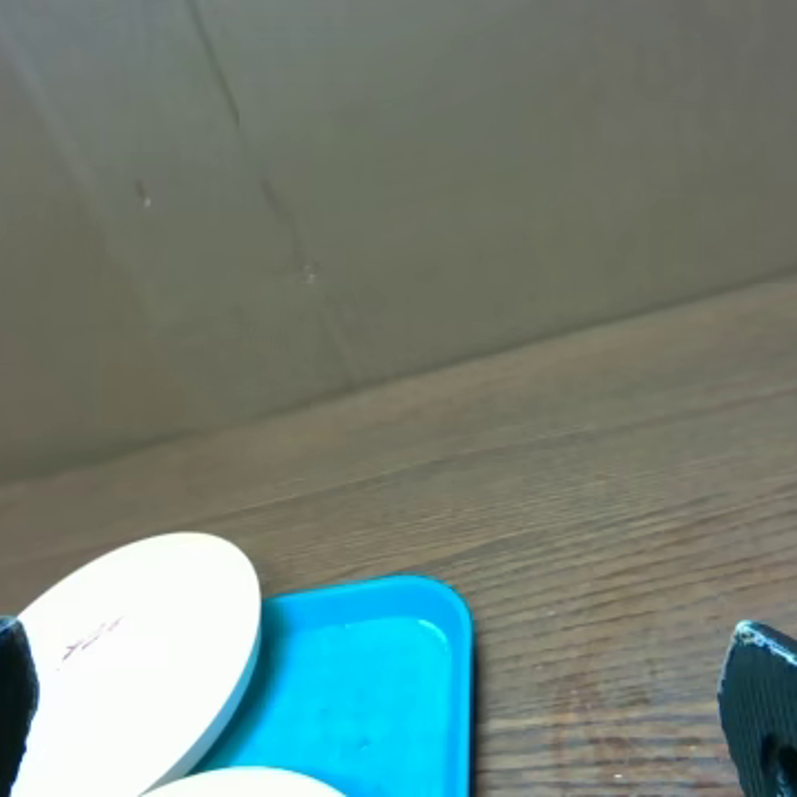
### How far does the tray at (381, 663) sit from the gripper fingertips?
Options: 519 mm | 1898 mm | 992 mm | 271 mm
271 mm

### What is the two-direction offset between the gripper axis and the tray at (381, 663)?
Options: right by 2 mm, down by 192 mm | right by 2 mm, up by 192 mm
right by 2 mm, down by 192 mm

